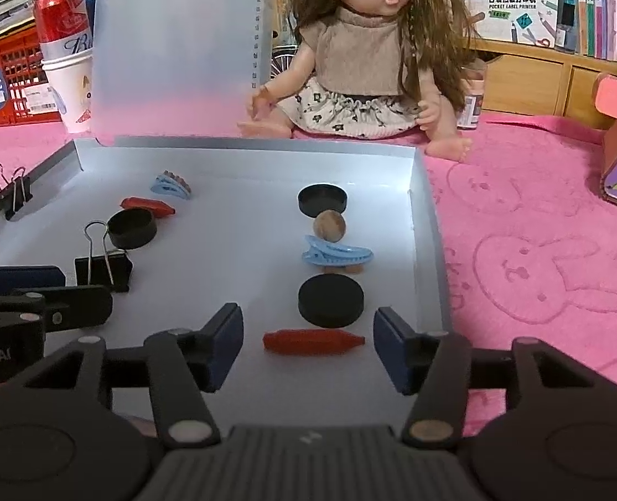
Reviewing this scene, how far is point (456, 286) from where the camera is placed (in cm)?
22.2

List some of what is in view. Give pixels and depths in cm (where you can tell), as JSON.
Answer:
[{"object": "brown nut", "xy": [330, 227], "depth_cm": 24.7}, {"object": "blue hair clip", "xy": [337, 255], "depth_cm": 22.8}, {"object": "black puck", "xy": [331, 300], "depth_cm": 20.7}, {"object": "black cap", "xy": [321, 201]}, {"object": "red clip", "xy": [312, 340], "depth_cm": 18.4}, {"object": "shallow grey tray", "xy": [428, 238], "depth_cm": 21.6}]

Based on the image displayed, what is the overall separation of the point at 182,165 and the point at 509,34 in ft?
1.224

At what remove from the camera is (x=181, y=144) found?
31.1cm

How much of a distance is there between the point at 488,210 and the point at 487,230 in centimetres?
2.6

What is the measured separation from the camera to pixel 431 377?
0.075 metres

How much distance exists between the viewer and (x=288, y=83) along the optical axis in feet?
1.245

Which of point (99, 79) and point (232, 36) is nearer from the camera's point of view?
point (232, 36)

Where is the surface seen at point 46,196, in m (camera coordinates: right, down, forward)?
(-0.219, -0.041, 0.293)

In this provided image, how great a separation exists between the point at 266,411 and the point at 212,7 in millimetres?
387

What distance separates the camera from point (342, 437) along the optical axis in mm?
57

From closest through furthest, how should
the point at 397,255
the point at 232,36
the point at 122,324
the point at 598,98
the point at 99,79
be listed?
the point at 122,324 → the point at 397,255 → the point at 598,98 → the point at 232,36 → the point at 99,79

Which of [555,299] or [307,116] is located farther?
[307,116]

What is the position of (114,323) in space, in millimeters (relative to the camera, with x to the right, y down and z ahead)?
(-103, 41, 200)

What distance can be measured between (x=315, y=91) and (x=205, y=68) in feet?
0.388

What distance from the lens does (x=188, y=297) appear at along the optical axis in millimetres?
216

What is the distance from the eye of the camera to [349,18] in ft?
1.088

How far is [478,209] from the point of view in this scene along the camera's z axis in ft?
0.922
